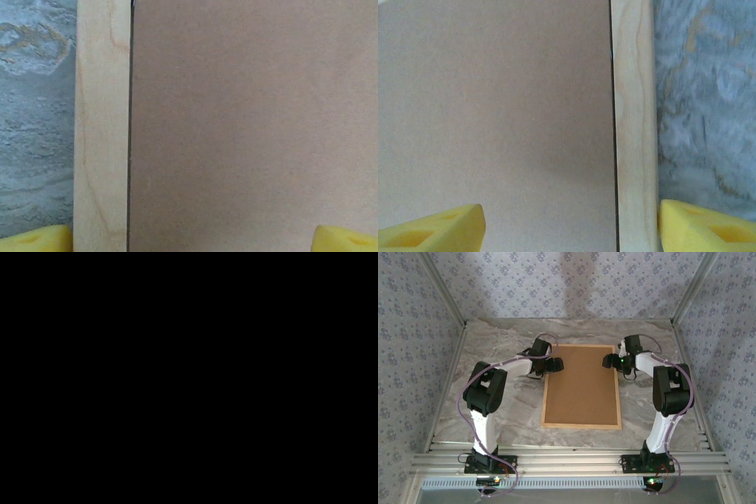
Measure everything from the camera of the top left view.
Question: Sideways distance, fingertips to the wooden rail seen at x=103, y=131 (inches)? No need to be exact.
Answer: 1 in left

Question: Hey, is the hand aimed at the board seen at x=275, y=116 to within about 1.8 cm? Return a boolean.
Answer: false

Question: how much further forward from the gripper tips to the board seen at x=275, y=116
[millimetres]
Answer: 50 mm

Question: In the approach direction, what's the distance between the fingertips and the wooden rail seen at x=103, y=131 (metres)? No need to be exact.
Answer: 0.01 m

